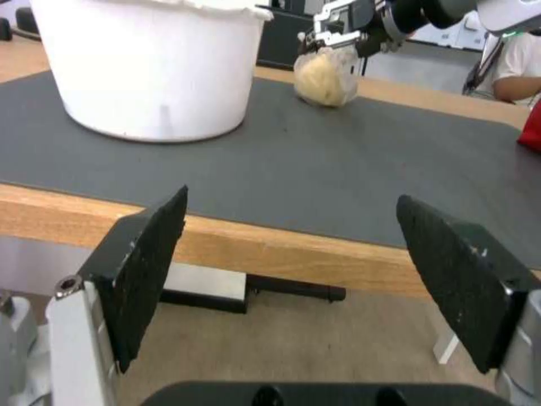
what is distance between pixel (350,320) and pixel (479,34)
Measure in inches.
108.5 inches or so.

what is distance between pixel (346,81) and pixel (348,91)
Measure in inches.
0.5 inches or so.

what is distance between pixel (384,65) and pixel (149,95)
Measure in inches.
122.1 inches or so.

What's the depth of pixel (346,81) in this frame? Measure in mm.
Maybe 432 millimeters.

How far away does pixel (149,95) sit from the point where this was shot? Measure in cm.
It's 24.5 centimeters away.

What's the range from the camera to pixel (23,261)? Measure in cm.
Looks like 102.9 centimeters.

